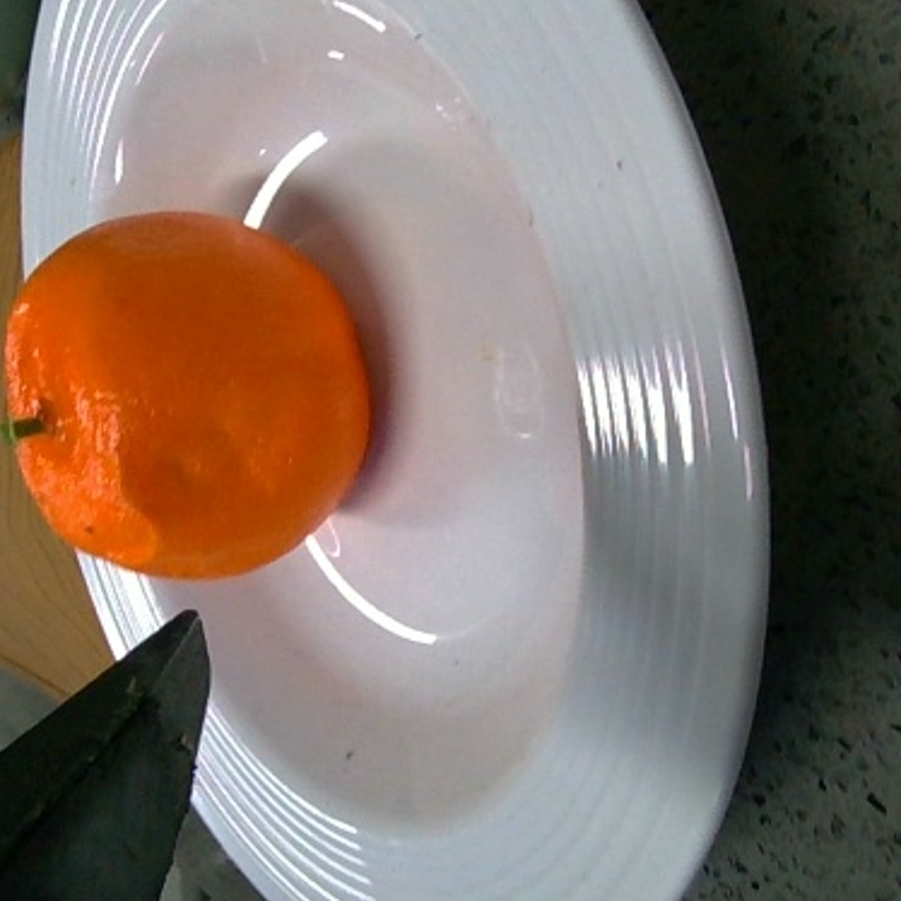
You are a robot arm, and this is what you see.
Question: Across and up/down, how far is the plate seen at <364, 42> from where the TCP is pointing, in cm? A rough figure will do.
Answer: 3 centimetres left; 4 centimetres up

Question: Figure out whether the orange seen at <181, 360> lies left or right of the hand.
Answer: left

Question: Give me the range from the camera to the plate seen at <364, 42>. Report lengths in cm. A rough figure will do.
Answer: 16 centimetres

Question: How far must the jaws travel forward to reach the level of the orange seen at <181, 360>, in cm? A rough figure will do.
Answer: 7 centimetres

